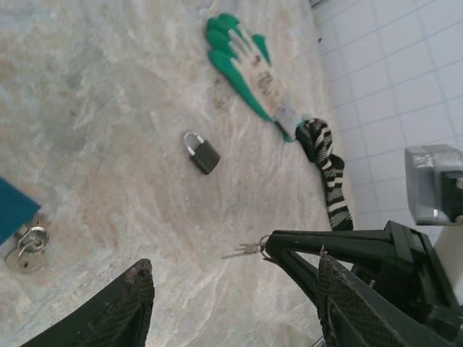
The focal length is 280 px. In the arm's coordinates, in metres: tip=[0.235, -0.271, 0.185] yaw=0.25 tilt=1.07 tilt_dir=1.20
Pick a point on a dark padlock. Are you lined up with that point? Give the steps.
Dark padlock: at (202, 153)
Where the gripper would land, going straight down: (63, 270)
Error right in the picture ≈ 0.120 m
Error up in the picture ≈ 0.125 m
Picture right, in the arm's axes = (cos(yaw), sin(yaw)) = (cos(0.25), sin(0.25)) = (0.969, 0.247)
Picture up, in the arm's axes = (-sin(yaw), cos(yaw)) = (-0.247, 0.969)
Move = error right × picture right + error up × picture up = 0.120 × (0.969, 0.247) + 0.125 × (-0.247, 0.969) = (0.085, 0.151) m
Target = tip + move = (0.235, -0.271) + (0.085, 0.151) = (0.320, -0.120) m
Length of the move = √(0.085² + 0.151²) = 0.173 m
Lined up (within 0.02 m)? 0.173 ≥ 0.02, so no
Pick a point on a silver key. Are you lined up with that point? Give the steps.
Silver key: at (246, 251)
Where the gripper would land, going straight down: (63, 270)
Error right in the picture ≈ 0.203 m
Error up in the picture ≈ 0.022 m
Picture right, in the arm's axes = (cos(yaw), sin(yaw)) = (cos(0.25), sin(0.25)) = (0.969, 0.247)
Picture up, in the arm's axes = (-sin(yaw), cos(yaw)) = (-0.247, 0.969)
Move = error right × picture right + error up × picture up = 0.203 × (0.969, 0.247) + 0.022 × (-0.247, 0.969) = (0.191, 0.071) m
Target = tip + move = (0.235, -0.271) + (0.191, 0.071) = (0.426, -0.200) m
Length of the move = √(0.191² + 0.071²) = 0.204 m
Lined up (within 0.02 m)? 0.204 ≥ 0.02, so no
